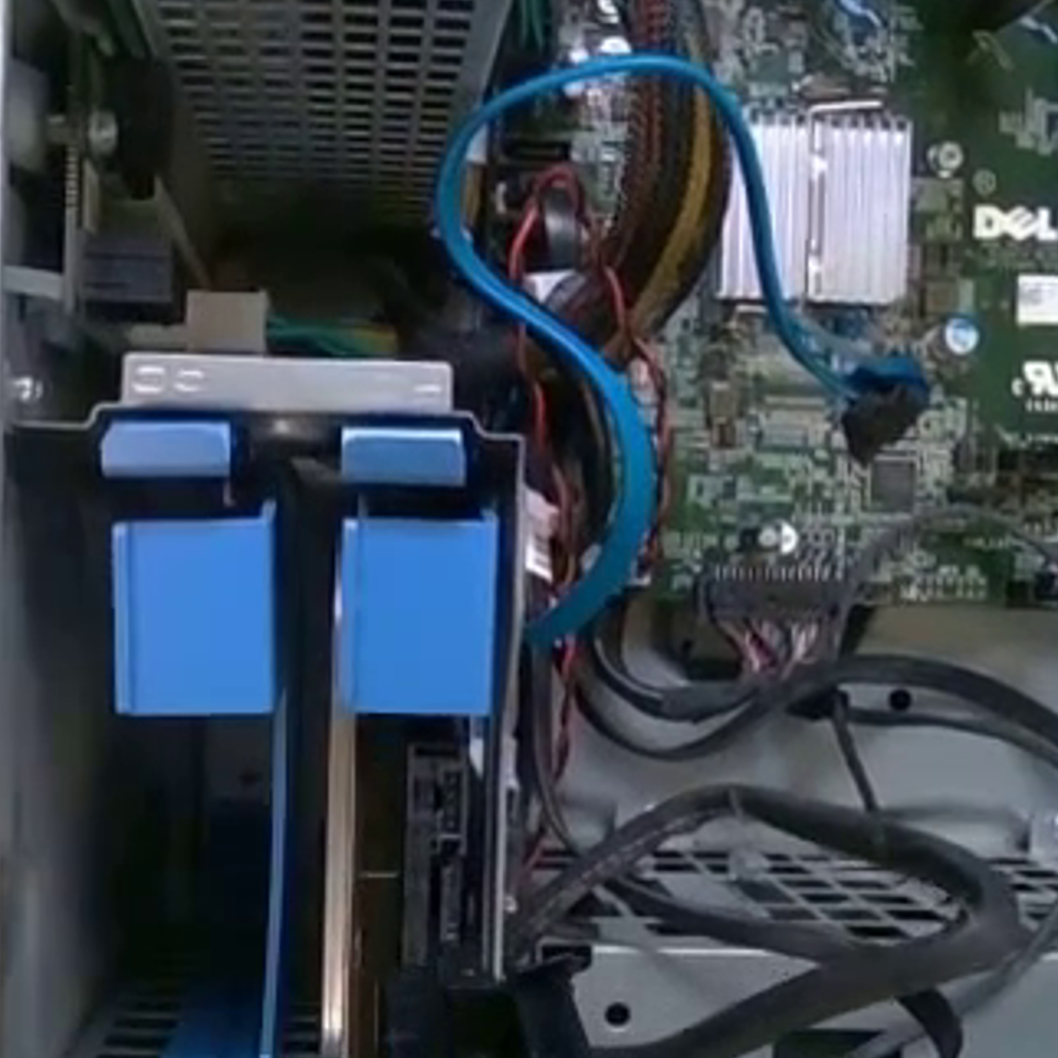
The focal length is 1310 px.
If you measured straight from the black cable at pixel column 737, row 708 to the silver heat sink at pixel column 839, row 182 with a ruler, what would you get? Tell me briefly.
Close to 12.5 cm.

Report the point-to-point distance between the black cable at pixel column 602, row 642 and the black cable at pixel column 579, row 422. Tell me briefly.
It comes to 7.9 cm.

